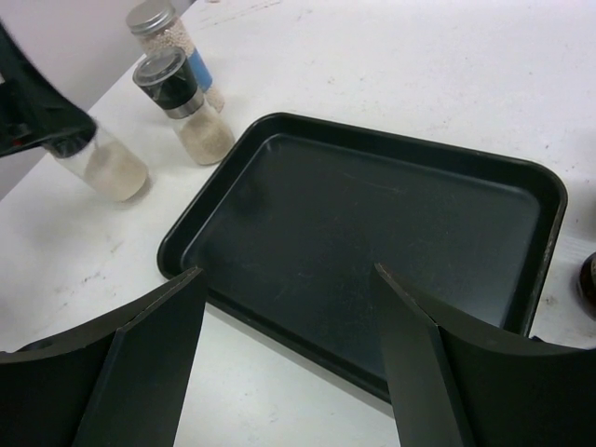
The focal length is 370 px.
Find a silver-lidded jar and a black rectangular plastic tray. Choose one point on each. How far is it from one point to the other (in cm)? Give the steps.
Silver-lidded jar: at (154, 20), depth ≈ 40.9 cm
Black rectangular plastic tray: at (313, 200), depth ≈ 39.7 cm
Offset in the image plane ≈ 27.2 cm
Depth offset = 40.9 − 39.7 = 1.2 cm
Total distance = √(offset in the image plane² + depth offset²) = √(27.2² + 1.2²) = 27.2 cm
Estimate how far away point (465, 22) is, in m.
0.486
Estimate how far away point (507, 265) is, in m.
0.305
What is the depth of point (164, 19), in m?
0.414
